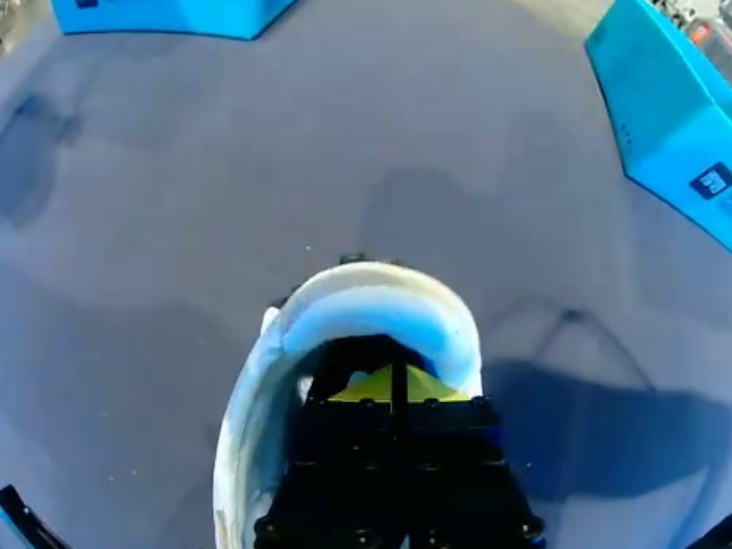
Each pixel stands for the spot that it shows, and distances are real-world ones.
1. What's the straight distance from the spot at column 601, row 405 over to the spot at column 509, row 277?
Roughly 128 millimetres
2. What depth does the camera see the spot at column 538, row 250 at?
Roughly 219 millimetres
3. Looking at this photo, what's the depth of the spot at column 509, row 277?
Roughly 209 millimetres
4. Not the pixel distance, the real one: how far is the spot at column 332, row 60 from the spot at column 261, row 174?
Roughly 131 millimetres
